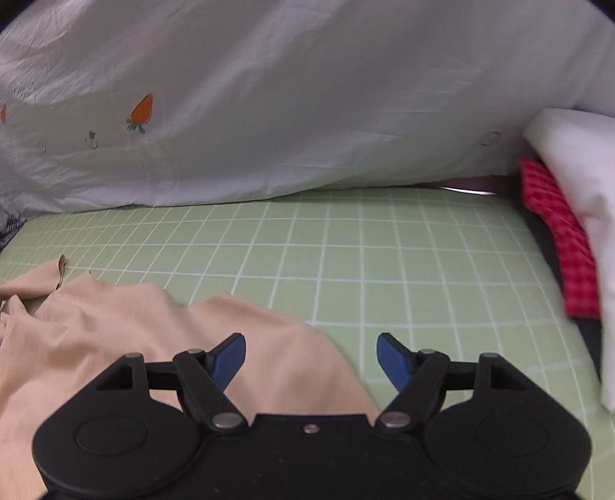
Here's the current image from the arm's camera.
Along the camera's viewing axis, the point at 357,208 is 334 millimetres out.
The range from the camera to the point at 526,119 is 244 millimetres.
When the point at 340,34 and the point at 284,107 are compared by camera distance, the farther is the point at 284,107.
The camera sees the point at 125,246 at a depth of 319 millimetres.
